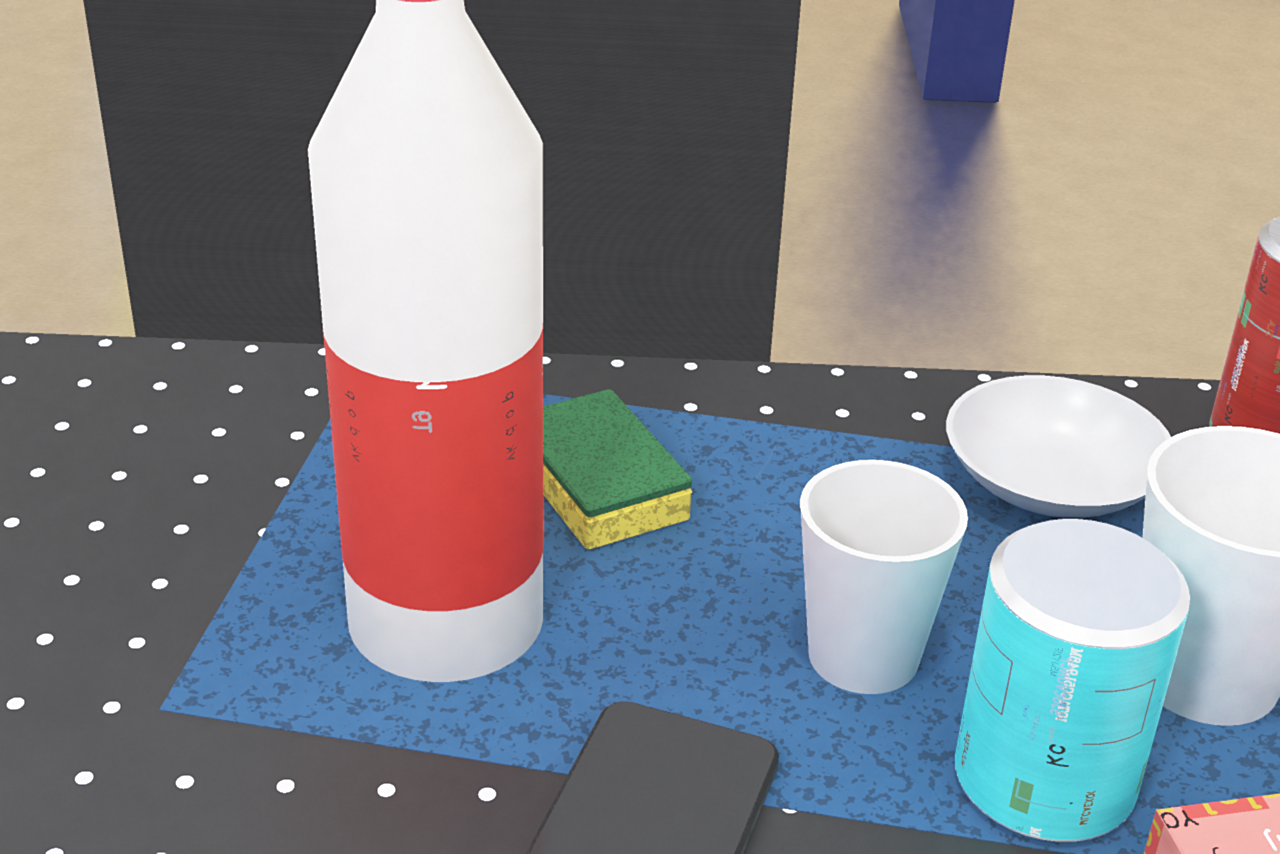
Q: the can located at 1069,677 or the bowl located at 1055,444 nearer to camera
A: The can.
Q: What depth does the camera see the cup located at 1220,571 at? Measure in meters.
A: Around 0.7 metres.
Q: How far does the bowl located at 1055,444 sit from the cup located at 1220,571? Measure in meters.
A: Around 0.2 metres.
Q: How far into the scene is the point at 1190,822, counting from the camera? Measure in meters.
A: Around 0.7 metres.
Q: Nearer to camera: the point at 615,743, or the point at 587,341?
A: The point at 615,743.
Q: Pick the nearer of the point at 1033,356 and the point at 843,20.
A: The point at 1033,356.
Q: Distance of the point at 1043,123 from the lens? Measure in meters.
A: Around 3.1 metres.
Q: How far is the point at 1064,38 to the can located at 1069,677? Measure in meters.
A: Around 3.0 metres.
